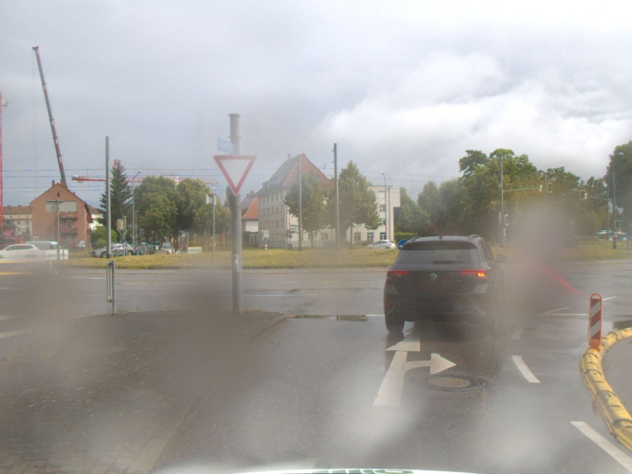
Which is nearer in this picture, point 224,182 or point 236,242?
point 224,182

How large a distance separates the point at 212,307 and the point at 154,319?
1079mm

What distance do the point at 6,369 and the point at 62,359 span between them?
25.1 inches

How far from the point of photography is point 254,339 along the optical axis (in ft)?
30.5

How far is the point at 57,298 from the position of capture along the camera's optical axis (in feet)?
59.3

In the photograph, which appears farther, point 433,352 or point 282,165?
point 282,165

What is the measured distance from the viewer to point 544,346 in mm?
8765

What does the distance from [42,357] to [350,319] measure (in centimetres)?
431

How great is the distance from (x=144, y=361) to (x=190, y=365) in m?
0.64

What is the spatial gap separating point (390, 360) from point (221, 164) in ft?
18.3

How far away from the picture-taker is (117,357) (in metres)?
7.79

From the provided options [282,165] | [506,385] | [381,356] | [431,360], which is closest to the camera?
[431,360]

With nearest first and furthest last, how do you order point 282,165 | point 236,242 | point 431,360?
point 431,360 → point 282,165 → point 236,242

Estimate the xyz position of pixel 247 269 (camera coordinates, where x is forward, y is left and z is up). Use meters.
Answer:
(27.70, 2.98, -1.34)

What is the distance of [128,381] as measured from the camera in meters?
6.46

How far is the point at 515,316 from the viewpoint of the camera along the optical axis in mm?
8885

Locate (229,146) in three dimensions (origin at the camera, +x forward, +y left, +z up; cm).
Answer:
(1231, 167, 167)

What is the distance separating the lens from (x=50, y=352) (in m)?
8.36

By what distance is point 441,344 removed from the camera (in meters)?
9.38

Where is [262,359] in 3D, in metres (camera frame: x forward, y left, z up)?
(8.27, 0.70, -1.51)

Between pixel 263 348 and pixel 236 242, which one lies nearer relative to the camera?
pixel 263 348

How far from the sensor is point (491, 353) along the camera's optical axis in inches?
366

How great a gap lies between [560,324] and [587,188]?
221 feet
